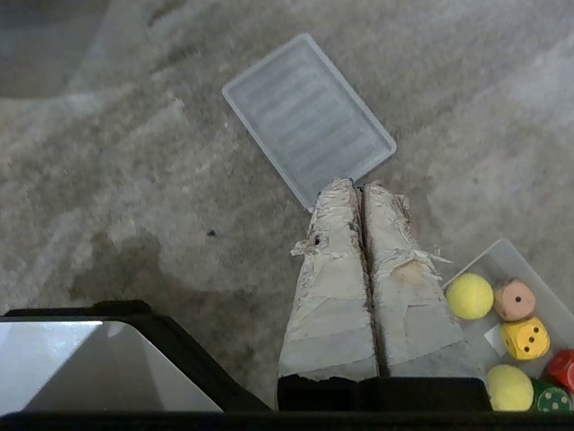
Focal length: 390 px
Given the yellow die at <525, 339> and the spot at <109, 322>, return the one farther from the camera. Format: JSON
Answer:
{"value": "yellow die at <525, 339>"}
